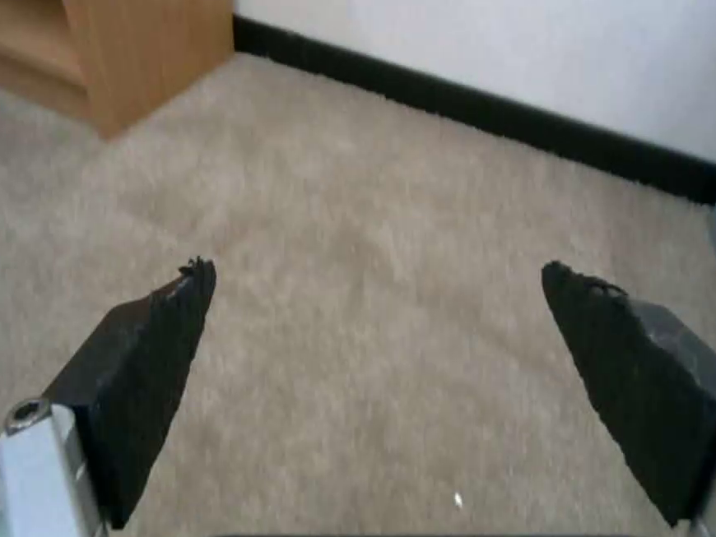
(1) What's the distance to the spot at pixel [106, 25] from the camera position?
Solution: 50.8 cm
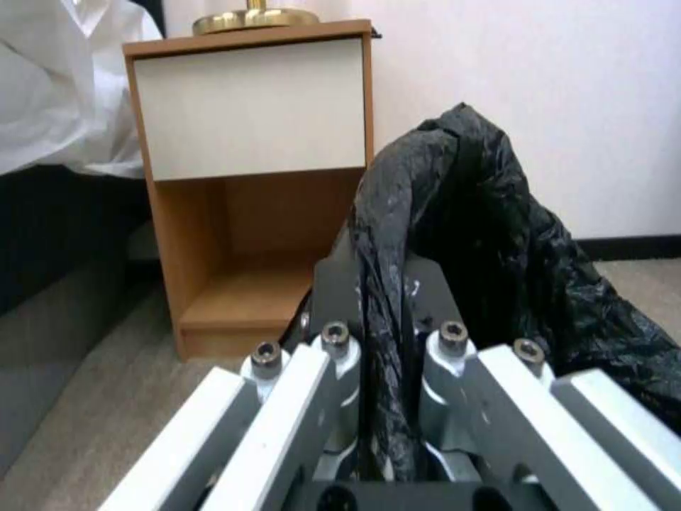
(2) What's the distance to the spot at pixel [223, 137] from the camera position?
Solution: 55.9 cm
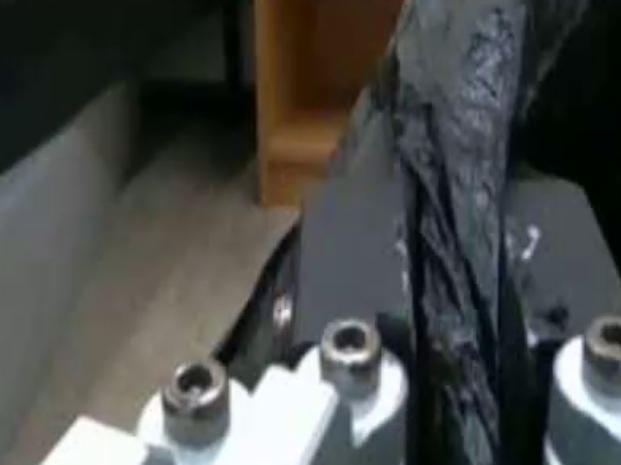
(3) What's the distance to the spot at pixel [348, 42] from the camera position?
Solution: 129.4 cm
